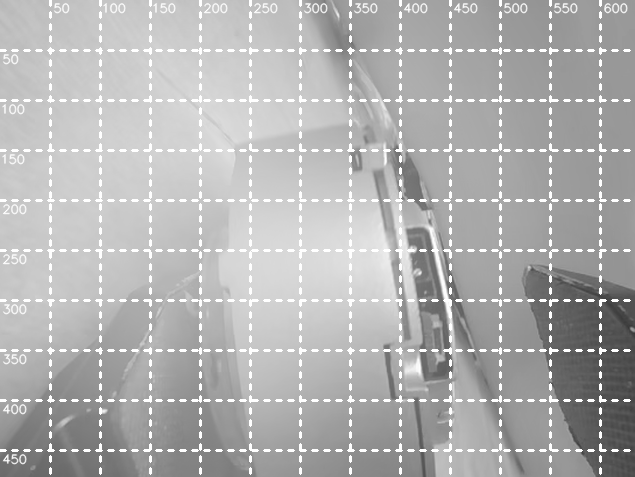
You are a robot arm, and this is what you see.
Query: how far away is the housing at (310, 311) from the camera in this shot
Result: around 0.074 m
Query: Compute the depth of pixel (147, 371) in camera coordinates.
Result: around 0.069 m
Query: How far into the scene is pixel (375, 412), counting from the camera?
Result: around 0.074 m
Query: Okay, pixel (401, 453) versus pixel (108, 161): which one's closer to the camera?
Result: pixel (401, 453)
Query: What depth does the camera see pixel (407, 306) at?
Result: around 0.075 m
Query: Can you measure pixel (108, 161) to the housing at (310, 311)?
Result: around 0.060 m
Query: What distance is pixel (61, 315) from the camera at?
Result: around 0.080 m
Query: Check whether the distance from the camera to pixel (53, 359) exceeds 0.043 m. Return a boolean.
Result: true
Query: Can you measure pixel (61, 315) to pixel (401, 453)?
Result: around 0.063 m
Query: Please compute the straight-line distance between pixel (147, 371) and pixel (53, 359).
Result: around 0.019 m
